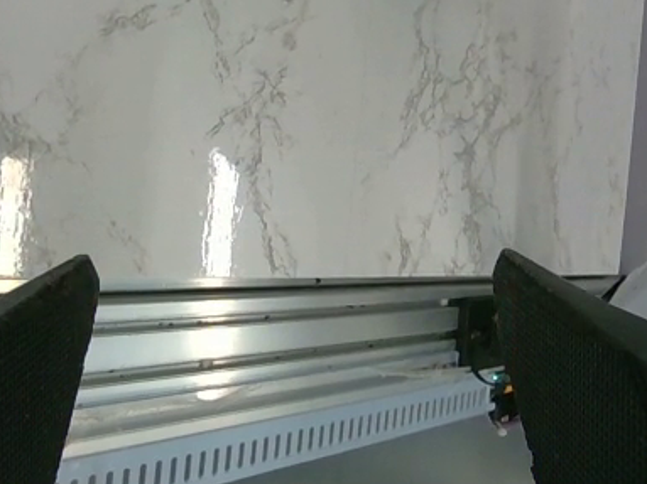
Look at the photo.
Q1. i need the depth for point <38, 144>
A1. About 14 inches.

Q2. Looking at this photo, is point <257, 333> farther from the camera than point <603, 419>? Return a boolean.
A2. True

Q3. Compare the depth of point <222, 193> and point <81, 164>; which is closer to the camera?
A3. Point <81, 164>.

Q4. dist point <603, 419> to point <212, 123>?
A4. About 14 inches.

Q5. Depth of point <212, 123> from the viewer?
A5. About 17 inches.

Q6. Work out how far point <134, 338> is from the camera's viewpoint.
A6. About 16 inches.

Q7. Between point <134, 338> and point <38, 144>, how far is it?
A7. About 5 inches.

